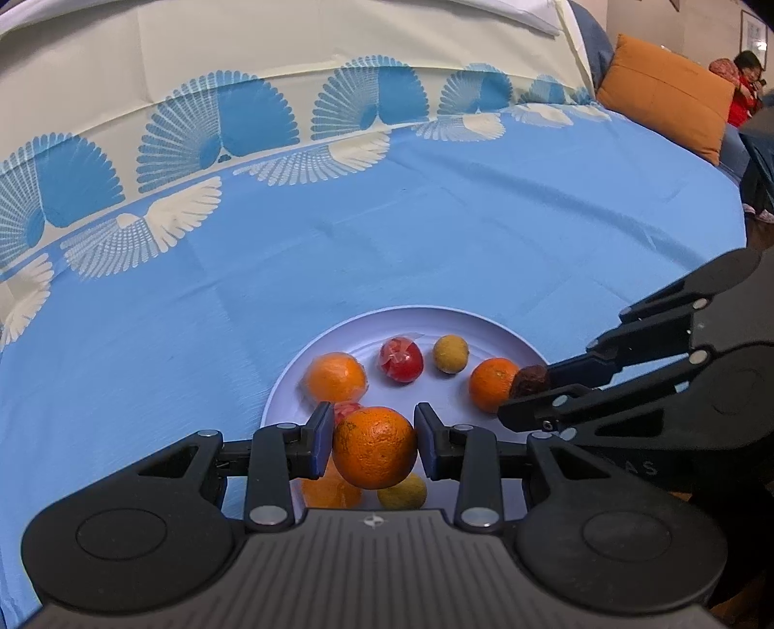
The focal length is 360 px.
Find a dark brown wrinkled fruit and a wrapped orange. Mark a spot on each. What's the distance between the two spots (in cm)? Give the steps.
Dark brown wrinkled fruit: pixel (530, 380), depth: about 17.1 cm
Wrapped orange: pixel (335, 378), depth: about 22.0 cm
Offset across the image: about 10.4 cm
Depth offset = 22.0 - 17.1 = 4.9 cm
Total distance = sqrt(offset across the image^2 + depth offset^2) = sqrt(10.4^2 + 4.9^2) = 11.5 cm
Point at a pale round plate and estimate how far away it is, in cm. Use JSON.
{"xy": [484, 334], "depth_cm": 25.9}
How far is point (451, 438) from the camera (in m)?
0.106
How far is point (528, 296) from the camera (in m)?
0.311
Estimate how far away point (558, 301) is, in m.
0.304
